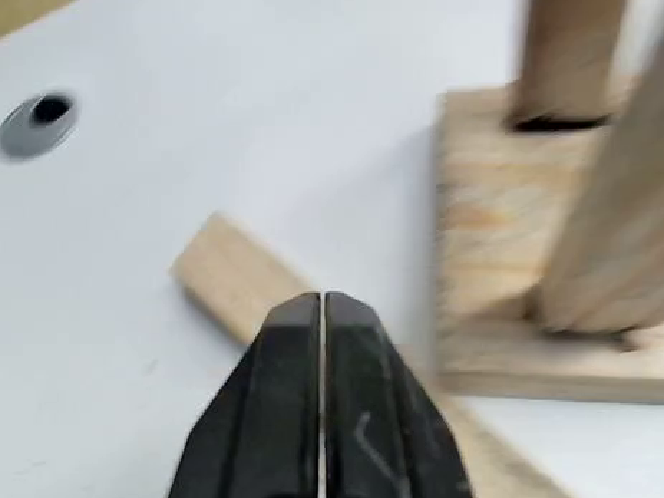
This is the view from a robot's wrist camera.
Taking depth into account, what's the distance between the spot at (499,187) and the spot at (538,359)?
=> 2.5 inches
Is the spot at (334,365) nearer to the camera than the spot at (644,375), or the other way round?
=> The spot at (334,365)
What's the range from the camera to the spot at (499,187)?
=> 6.5 inches
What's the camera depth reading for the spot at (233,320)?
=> 6.7 inches
